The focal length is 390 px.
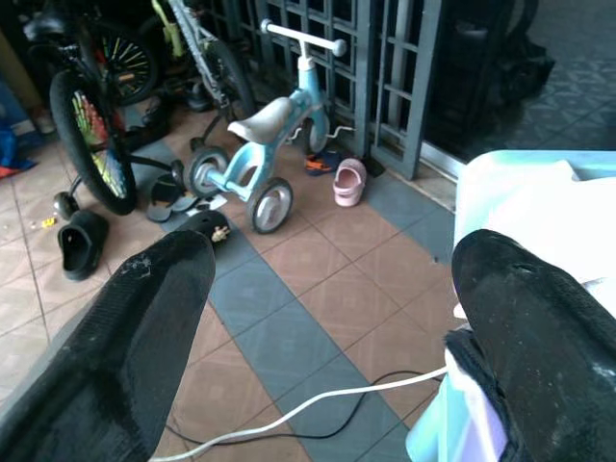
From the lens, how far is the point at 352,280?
3.423 feet

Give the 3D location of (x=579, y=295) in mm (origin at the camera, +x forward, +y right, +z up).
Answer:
(66, 45, -11)

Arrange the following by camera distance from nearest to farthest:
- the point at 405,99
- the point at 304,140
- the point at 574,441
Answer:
the point at 574,441, the point at 405,99, the point at 304,140

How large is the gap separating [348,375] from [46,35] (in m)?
1.212

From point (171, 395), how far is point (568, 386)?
7.1 centimetres

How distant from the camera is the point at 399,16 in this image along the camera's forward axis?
1.016m

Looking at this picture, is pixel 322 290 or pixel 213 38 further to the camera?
pixel 213 38

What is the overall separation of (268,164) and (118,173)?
18.95 inches

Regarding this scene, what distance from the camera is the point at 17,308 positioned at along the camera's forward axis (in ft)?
3.482

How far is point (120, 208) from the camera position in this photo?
1156 mm

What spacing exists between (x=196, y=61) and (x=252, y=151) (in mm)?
513

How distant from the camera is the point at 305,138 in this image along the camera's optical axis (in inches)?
52.08

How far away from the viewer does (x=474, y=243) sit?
0.096 meters

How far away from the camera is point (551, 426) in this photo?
66 mm

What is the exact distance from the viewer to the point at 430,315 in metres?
0.964

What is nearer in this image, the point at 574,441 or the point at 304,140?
the point at 574,441

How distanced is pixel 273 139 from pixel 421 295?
0.600 m

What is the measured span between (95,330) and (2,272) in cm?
139.8

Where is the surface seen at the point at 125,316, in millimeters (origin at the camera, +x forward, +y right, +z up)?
(63, -30, -14)

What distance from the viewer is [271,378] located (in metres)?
0.896

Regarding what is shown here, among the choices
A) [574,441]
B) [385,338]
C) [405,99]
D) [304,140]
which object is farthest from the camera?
[304,140]

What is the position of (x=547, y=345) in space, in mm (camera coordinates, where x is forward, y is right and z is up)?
(67, 40, -19)

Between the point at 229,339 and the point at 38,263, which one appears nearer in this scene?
the point at 229,339
